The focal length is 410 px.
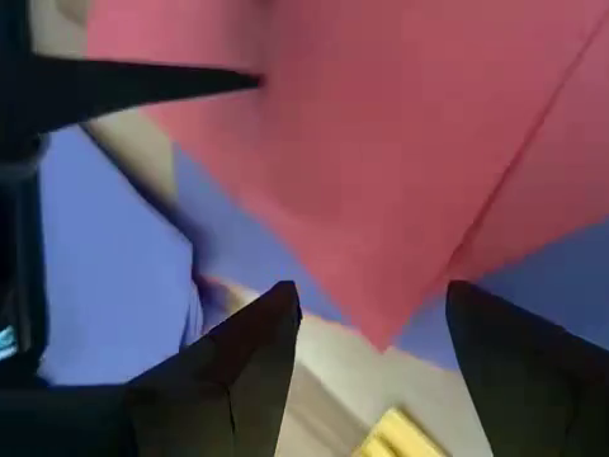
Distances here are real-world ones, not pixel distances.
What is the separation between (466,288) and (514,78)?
0.049 m

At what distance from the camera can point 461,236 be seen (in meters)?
0.103

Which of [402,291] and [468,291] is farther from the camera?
[402,291]

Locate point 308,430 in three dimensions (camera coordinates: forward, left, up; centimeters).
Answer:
(16.7, -0.2, -8.2)

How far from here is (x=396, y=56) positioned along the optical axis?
106mm

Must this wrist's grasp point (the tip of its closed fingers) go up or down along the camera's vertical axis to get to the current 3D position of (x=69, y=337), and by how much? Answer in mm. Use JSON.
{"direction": "down", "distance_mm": 75}

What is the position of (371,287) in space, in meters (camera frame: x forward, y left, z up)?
(0.128, -0.021, -0.019)

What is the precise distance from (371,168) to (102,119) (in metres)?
0.186

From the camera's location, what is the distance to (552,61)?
3.20 inches

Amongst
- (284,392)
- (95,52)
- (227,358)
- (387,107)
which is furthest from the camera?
(95,52)

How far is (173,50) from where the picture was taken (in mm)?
180

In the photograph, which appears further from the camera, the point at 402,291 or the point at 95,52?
the point at 95,52

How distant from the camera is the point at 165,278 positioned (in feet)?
0.724

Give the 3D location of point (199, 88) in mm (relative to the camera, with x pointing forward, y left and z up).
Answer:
(132, 33, 44)

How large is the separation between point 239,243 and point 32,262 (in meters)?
0.316

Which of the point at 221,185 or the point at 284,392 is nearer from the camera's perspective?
the point at 284,392

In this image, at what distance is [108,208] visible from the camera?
254mm

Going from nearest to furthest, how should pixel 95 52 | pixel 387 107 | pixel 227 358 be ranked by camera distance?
1. pixel 227 358
2. pixel 387 107
3. pixel 95 52

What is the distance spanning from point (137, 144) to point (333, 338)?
0.145 metres

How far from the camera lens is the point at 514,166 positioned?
3.57 inches

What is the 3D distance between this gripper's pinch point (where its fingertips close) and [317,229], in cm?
3.9

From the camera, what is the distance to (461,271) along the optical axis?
4.15 inches

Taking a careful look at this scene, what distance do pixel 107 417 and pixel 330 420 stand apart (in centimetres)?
13.6

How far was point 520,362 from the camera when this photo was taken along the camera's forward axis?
69 millimetres

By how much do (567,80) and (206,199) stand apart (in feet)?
0.470

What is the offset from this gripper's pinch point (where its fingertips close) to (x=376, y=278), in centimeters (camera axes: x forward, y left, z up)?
(1.9, -0.3, 0.3)

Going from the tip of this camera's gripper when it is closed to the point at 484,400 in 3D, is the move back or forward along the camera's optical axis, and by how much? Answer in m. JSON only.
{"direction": "back", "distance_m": 0.025}
